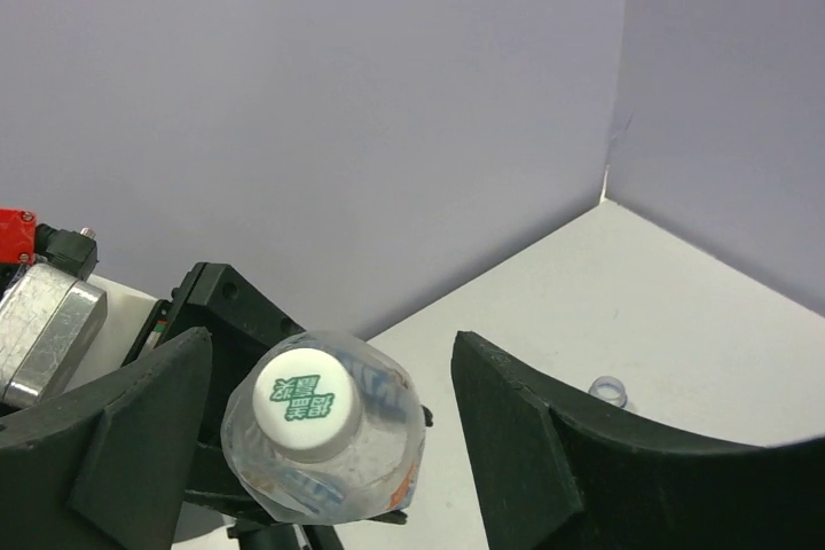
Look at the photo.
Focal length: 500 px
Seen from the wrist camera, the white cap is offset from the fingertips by 0.7 cm to the left.
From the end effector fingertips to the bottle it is 2.4 cm.
